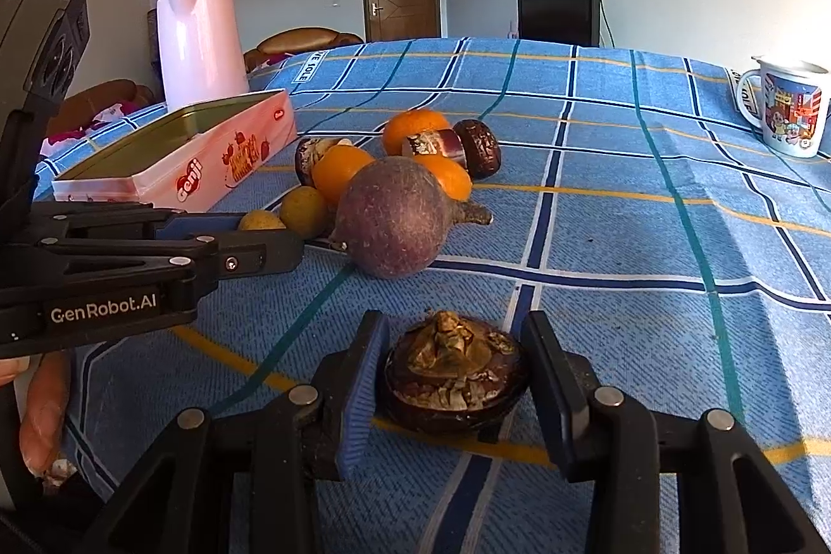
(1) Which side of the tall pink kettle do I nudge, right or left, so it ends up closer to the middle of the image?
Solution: Left
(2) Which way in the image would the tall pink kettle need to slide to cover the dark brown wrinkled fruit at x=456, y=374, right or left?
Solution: Right
